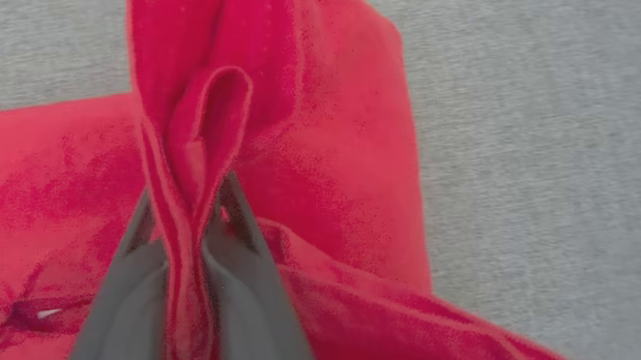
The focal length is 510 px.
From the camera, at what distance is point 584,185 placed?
20.4 centimetres

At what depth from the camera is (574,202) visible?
7.97 inches

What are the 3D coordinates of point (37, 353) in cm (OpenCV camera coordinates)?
(-9.4, 5.9, 15.7)

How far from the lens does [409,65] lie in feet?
0.667

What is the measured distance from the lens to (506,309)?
0.193 m

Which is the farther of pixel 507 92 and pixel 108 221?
pixel 507 92

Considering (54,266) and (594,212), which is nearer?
(54,266)

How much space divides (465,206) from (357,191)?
4.2 cm

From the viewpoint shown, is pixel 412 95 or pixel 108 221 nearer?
pixel 108 221

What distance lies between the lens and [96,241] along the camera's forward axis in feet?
0.542

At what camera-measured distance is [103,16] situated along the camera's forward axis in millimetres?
189

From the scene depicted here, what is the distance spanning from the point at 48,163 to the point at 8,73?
0.144ft

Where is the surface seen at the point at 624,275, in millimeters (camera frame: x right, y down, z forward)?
(104, 33, 201)

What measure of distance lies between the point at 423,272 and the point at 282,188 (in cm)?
5.8

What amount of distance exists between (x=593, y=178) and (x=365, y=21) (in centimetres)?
10.0

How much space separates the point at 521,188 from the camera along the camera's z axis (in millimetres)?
200

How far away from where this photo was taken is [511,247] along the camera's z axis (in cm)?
19.6

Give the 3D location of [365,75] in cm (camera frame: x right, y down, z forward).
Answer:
(1.6, -3.9, 19.5)

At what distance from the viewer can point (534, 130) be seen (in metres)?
0.205

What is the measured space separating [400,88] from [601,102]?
76mm

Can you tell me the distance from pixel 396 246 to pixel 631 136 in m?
0.101
